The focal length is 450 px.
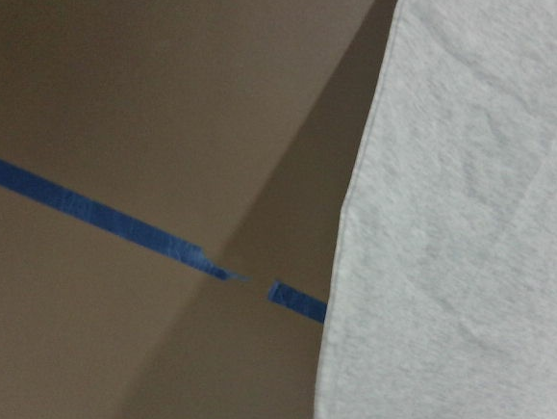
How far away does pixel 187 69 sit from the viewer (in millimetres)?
198

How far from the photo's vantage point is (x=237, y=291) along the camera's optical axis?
0.21 meters

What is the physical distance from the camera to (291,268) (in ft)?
0.72

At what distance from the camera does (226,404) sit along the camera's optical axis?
8.62 inches

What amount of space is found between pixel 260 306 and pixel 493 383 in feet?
0.43

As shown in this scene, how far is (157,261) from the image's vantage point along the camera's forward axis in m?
0.20

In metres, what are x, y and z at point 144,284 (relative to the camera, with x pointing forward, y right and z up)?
(0.202, -0.060, -0.034)

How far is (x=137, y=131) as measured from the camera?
0.639ft

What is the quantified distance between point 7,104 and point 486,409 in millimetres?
269

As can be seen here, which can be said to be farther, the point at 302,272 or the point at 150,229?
the point at 302,272

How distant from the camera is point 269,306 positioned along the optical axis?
21.8 centimetres

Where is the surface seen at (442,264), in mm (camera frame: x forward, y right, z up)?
(226, 83, -28)

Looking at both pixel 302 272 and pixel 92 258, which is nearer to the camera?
pixel 92 258

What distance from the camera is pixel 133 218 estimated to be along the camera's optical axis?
0.20 meters

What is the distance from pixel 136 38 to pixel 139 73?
1.5cm

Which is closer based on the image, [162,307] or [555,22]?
[162,307]

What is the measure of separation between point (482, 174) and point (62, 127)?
0.20 m

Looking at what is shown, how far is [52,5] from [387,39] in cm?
14.8

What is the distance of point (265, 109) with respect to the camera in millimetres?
209

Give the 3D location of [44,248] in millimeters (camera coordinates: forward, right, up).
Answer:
(190, -99, -17)

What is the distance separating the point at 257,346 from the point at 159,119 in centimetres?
11.6
